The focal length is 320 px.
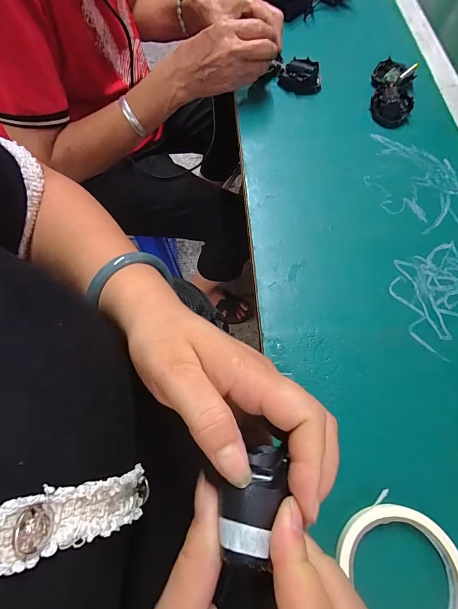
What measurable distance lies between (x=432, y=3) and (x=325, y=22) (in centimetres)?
69.8

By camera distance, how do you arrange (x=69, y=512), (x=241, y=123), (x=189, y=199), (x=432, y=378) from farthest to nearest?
(x=189, y=199) > (x=241, y=123) > (x=432, y=378) > (x=69, y=512)

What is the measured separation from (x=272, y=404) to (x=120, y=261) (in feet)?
0.480

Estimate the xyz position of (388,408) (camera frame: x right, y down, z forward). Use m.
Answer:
(0.144, 0.094, 0.291)

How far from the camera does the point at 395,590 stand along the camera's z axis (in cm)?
24.1

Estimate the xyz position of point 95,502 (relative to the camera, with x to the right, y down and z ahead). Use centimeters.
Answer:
(-5.9, 8.8, 14.4)

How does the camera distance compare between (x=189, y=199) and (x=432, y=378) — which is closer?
(x=432, y=378)

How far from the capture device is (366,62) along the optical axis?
0.450m

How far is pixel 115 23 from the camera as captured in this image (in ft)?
1.587

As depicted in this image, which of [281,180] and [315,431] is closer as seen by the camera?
[315,431]

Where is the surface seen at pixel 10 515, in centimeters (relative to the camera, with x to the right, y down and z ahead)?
(-8.2, 7.9, 12.1)

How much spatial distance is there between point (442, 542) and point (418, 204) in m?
0.331

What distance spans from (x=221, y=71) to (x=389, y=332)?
0.369 m

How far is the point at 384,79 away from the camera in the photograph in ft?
1.420

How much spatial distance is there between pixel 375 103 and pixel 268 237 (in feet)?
0.821

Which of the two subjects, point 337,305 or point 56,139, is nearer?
point 337,305

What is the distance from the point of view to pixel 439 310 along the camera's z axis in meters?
0.325

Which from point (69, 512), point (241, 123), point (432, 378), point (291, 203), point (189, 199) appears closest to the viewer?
point (69, 512)

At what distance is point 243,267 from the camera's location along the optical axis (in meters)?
0.778

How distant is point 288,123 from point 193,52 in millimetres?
146

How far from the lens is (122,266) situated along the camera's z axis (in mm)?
229

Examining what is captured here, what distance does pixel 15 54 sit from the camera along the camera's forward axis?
37.1 cm

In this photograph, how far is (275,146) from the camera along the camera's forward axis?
1.330 ft
